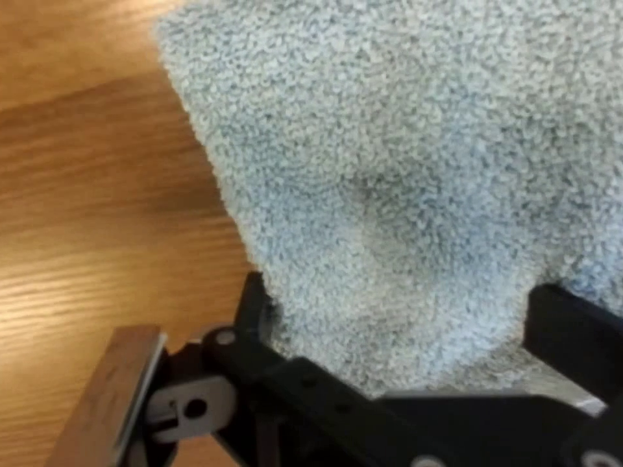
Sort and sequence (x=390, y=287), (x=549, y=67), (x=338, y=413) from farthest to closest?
(x=390, y=287)
(x=549, y=67)
(x=338, y=413)

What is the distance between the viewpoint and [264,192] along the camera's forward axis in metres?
0.15

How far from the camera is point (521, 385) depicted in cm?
15.9

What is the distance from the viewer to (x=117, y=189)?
0.16 m

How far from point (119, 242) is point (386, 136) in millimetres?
96

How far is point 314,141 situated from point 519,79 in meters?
0.06

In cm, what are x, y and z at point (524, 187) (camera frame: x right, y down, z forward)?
(6.3, -1.4, 14.0)

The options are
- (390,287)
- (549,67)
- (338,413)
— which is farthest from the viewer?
(390,287)

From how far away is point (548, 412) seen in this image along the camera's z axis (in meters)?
0.09

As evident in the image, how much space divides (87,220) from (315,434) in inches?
4.72

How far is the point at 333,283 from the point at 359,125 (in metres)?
0.05

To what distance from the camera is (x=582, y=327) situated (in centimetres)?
12.7

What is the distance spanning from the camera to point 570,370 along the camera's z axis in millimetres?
135

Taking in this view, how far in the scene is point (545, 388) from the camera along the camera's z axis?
0.518 ft

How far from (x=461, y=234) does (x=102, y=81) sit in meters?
0.12

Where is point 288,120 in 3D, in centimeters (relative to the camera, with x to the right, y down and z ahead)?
(-0.7, -3.3, 13.9)

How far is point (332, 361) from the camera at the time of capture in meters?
0.16

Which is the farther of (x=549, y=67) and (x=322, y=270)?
(x=322, y=270)

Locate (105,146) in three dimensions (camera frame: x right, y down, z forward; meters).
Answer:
(-0.065, -0.028, 0.154)

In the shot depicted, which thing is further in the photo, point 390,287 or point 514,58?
point 390,287

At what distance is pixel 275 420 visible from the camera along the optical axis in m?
0.09

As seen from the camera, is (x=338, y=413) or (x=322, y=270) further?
(x=322, y=270)

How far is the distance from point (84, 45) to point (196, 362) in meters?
0.10
